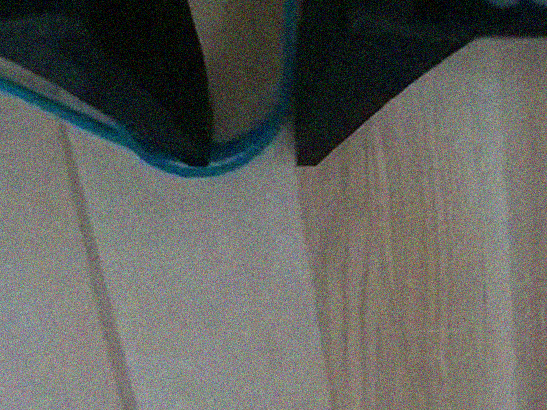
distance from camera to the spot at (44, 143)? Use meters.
0.107 m

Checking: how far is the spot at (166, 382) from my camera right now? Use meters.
0.117 m

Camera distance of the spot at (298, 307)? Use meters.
0.114 m

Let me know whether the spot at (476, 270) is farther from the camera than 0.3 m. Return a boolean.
false

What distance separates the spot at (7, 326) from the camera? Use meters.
0.115 m

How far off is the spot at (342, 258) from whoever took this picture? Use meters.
0.112 m

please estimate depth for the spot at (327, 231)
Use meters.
0.111 m

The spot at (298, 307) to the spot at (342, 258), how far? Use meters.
0.014 m

